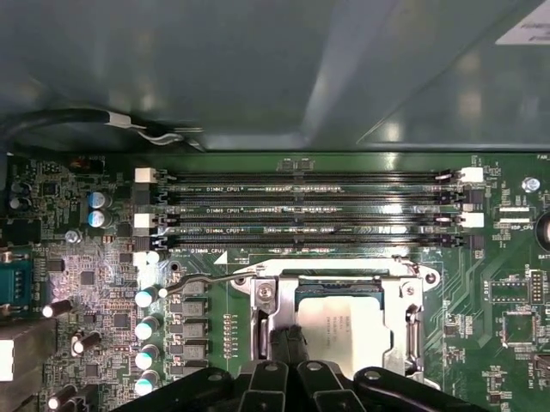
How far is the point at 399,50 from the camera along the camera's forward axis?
0.241ft

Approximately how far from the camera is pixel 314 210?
16.8 cm

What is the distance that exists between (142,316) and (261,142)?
0.340 feet

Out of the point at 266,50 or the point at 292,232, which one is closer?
the point at 266,50

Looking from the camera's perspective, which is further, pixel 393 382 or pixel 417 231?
pixel 417 231

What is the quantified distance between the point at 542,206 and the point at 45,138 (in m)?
0.23

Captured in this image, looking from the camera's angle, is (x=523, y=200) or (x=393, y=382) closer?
(x=393, y=382)

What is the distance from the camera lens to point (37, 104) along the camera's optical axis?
110 millimetres

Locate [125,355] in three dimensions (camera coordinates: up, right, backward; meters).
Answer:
(-0.072, -0.073, -0.167)

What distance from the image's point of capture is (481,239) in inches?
6.02

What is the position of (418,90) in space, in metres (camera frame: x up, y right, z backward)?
(0.034, 0.041, -0.096)

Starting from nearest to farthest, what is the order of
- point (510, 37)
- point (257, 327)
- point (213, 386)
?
point (510, 37) < point (213, 386) < point (257, 327)

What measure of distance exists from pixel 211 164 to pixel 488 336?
0.16 m

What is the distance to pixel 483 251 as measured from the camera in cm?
17.0

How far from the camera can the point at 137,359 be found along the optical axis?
0.521 feet

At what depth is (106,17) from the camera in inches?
2.59

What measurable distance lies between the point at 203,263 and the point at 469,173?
132 mm

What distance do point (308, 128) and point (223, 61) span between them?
62 mm

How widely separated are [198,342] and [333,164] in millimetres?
108

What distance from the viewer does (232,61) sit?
83 mm

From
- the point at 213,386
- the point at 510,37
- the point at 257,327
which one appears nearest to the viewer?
the point at 510,37

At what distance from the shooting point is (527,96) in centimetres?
9.9

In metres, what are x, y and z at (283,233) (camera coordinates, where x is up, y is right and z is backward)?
(-0.011, 0.005, -0.168)
